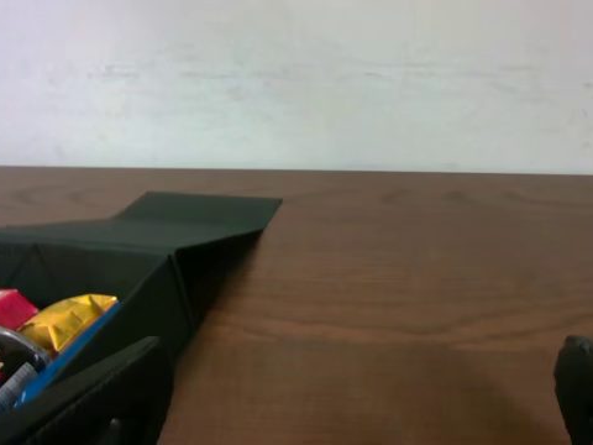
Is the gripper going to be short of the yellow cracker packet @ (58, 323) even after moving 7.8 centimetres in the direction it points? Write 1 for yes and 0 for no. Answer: 1
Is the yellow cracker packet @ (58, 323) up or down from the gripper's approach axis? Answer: down
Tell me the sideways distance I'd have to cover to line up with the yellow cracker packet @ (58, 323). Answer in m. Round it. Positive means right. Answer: -0.21
